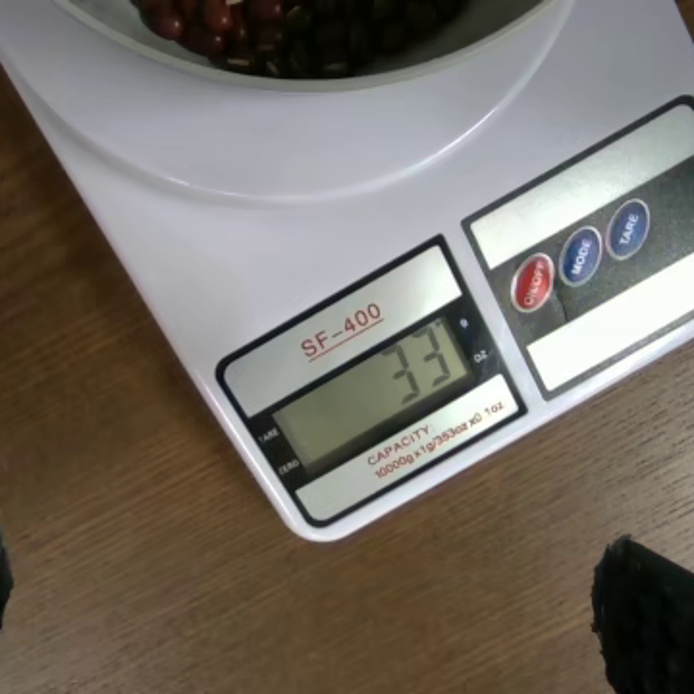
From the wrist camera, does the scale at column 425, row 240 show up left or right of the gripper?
right
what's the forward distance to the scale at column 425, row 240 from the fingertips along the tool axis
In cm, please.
8.5 cm
